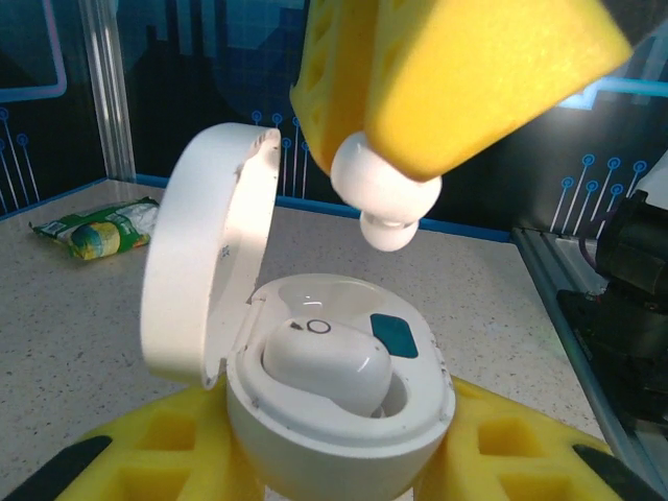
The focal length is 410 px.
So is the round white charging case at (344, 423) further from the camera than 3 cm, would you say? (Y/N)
Y
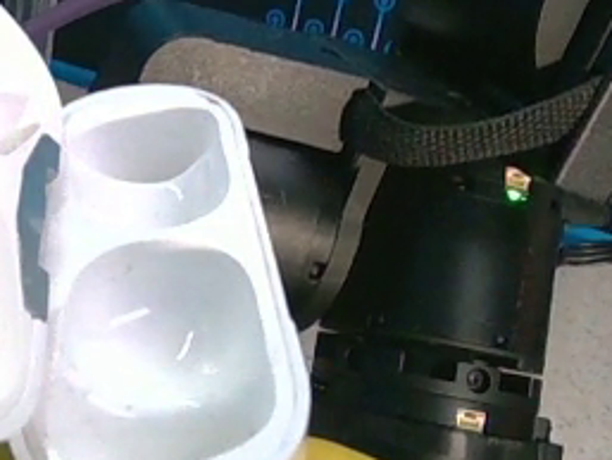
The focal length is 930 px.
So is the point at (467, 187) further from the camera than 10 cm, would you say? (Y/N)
Y
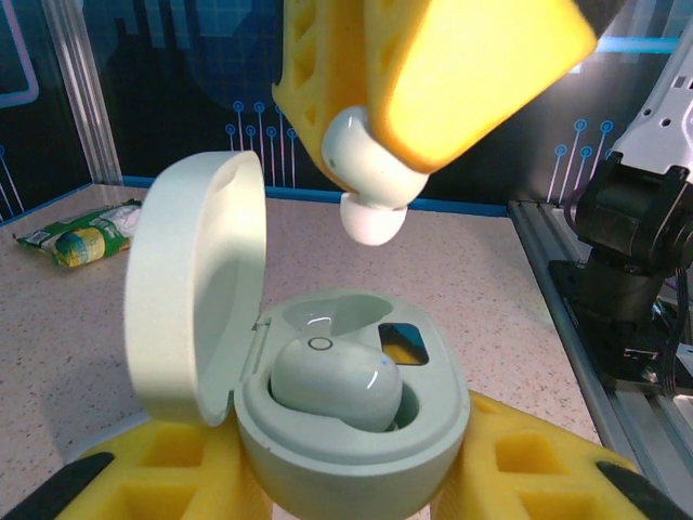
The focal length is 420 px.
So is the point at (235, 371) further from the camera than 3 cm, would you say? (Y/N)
Y
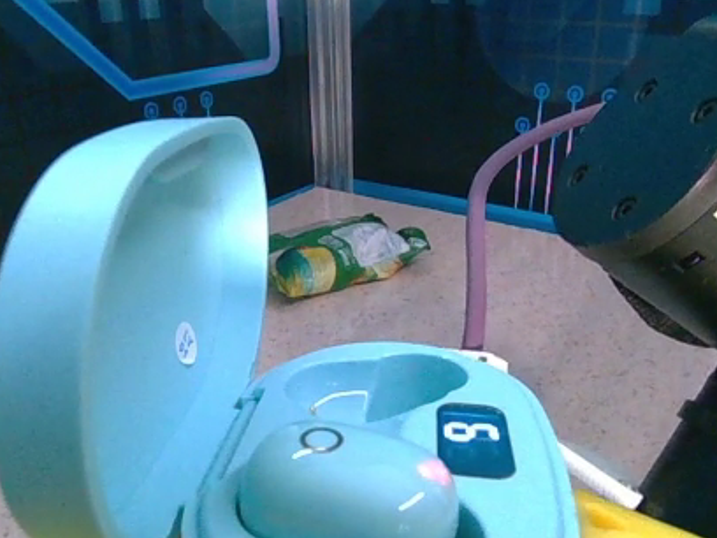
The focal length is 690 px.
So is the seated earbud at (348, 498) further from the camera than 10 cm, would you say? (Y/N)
N
